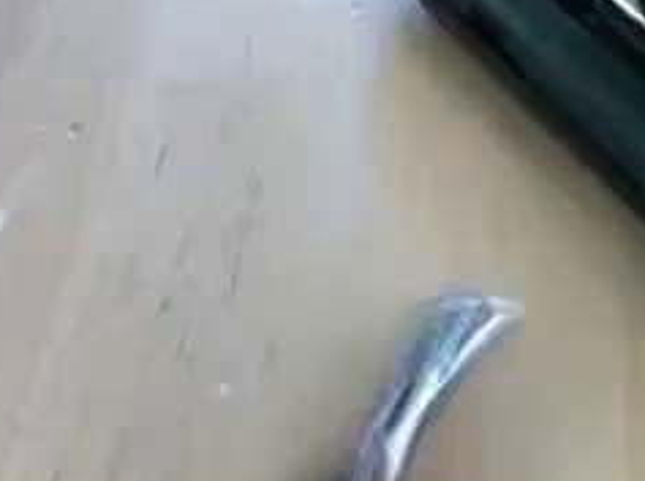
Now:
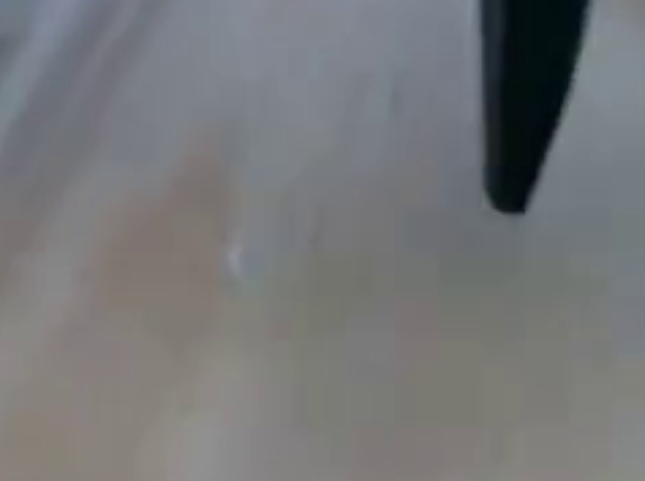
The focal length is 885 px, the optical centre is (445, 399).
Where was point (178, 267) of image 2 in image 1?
out of view
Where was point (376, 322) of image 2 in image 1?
out of view
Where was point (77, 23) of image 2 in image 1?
out of view
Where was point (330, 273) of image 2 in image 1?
out of view
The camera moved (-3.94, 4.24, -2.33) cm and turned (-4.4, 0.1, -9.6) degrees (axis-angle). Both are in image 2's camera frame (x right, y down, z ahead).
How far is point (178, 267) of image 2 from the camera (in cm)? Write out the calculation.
In image 1: out of view, so can't triangulate
Depth by eye ~ 12.5 cm
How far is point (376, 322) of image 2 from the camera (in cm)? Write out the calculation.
In image 1: out of view, so can't triangulate
Depth by eye ~ 12.7 cm
